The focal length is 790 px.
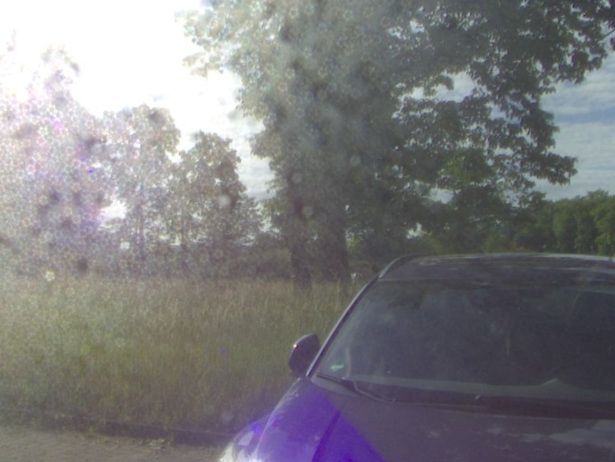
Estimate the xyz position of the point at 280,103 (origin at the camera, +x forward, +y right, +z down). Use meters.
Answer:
(21.62, -0.81, -3.29)

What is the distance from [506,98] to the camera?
28.4 metres

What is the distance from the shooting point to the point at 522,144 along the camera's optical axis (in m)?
28.0

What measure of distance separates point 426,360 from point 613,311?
909 millimetres

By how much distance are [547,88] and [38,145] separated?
41.6 m

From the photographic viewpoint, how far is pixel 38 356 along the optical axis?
27.7ft

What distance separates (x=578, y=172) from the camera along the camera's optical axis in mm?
27982

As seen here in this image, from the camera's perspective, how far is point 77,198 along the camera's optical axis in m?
55.1

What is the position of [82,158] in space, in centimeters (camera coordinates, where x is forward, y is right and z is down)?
(5624, -1648, -516)

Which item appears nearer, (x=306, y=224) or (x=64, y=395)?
(x=64, y=395)

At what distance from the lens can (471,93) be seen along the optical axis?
1120 inches

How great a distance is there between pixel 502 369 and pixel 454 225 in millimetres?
24593

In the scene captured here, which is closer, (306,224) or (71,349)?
(71,349)

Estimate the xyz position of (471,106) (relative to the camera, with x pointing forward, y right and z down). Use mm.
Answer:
(27577, 5189, -3890)

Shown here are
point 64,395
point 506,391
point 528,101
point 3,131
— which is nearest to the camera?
point 506,391

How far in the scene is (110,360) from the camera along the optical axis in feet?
26.5

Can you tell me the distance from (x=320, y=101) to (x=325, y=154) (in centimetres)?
153

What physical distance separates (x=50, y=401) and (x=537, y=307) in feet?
18.0

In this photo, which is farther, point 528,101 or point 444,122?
point 444,122

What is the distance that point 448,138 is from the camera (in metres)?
29.1

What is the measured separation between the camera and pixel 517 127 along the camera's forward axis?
28557 millimetres

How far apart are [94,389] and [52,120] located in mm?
47876

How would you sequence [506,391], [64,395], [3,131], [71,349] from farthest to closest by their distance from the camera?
1. [3,131]
2. [71,349]
3. [64,395]
4. [506,391]
